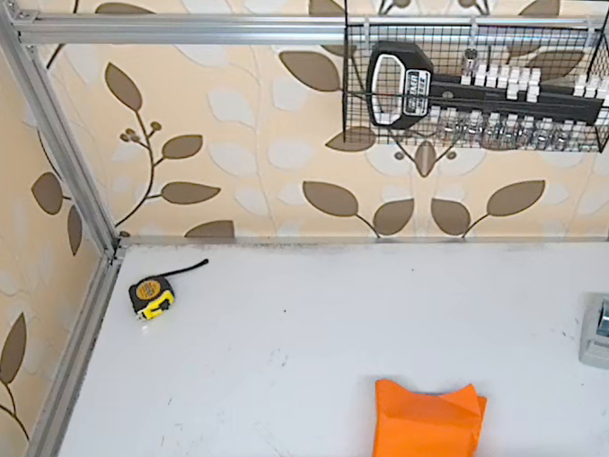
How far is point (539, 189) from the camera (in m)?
1.17
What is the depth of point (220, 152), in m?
1.12
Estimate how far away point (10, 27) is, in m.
0.92
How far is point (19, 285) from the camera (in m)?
0.99
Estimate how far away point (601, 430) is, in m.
0.99
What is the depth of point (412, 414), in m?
0.93
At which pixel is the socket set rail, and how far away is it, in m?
(404, 92), 0.861 m
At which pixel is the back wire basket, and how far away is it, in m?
(420, 72), 0.832 m
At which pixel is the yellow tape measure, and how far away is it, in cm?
(149, 296), 110.3 cm
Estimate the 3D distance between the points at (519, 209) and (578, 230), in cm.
12.6
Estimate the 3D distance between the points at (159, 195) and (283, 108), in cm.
30.7
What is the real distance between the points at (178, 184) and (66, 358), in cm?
35.6
